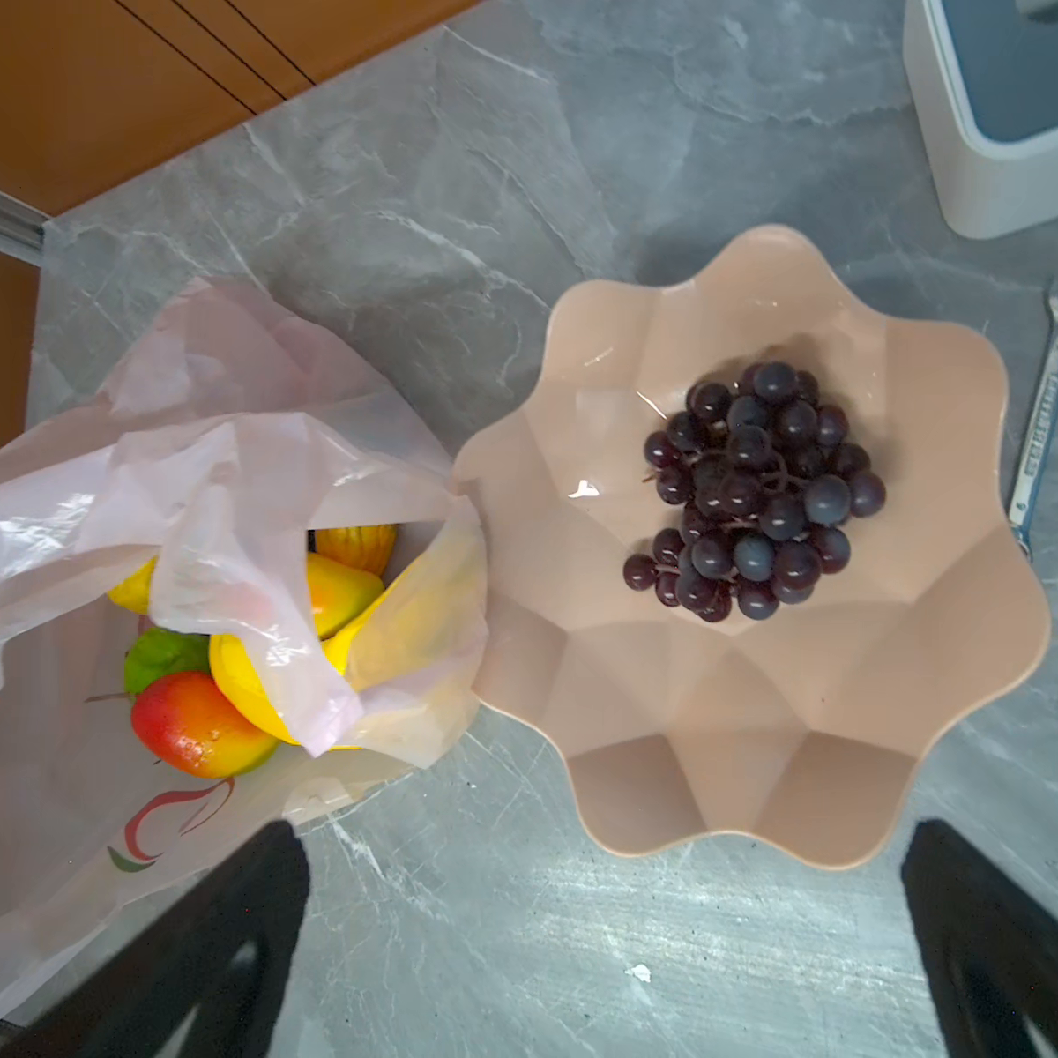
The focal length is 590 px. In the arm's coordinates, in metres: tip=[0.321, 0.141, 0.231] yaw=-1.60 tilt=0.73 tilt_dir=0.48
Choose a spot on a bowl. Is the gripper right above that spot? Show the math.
Bowl: at (764, 729)
Spot straight below the gripper: (777, 691)
Offset right in the image ~ -0.006 m
Offset up in the image ~ -0.015 m
Image right, in the arm's axes = (cos(yaw), sin(yaw)) = (cos(-1.60), sin(-1.60)) = (-0.029, -1.000)
Image up, in the arm's axes = (-sin(yaw), cos(yaw)) = (1.000, -0.029)
Move = offset right * image right + offset up * image up = -0.006 * (-0.029, -1.000) + (-0.015) * (1.000, -0.029) = (-0.015, 0.006) m
Goal = tip + move = (0.321, 0.141) + (-0.015, 0.006) = (0.306, 0.147) m
Distance to move = sqrt((-0.015)**2 + 0.006**2) = 0.016 m
Lined up (within 0.02 m)? 0.016 < 0.02, so yes
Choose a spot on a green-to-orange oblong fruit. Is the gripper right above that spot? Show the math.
Green-to-orange oblong fruit: at (188, 725)
Spot straight below the gripper: (777, 691)
Offset right in the image ~ -0.334 m
Offset up in the image ~ -0.027 m
Image right, in the arm's axes = (cos(yaw), sin(yaw)) = (cos(-1.60), sin(-1.60)) = (-0.029, -1.000)
Image up, in the arm's axes = (-sin(yaw), cos(yaw)) = (1.000, -0.029)
Move = offset right * image right + offset up * image up = -0.334 * (-0.029, -1.000) + (-0.027) * (1.000, -0.029) = (-0.017, 0.335) m
Goal = tip + move = (0.321, 0.141) + (-0.017, 0.335) = (0.304, 0.476) m
Distance to move = sqrt((-0.017)**2 + 0.335**2) = 0.335 m
Lined up (within 0.02 m)? 0.335 >= 0.02, so no
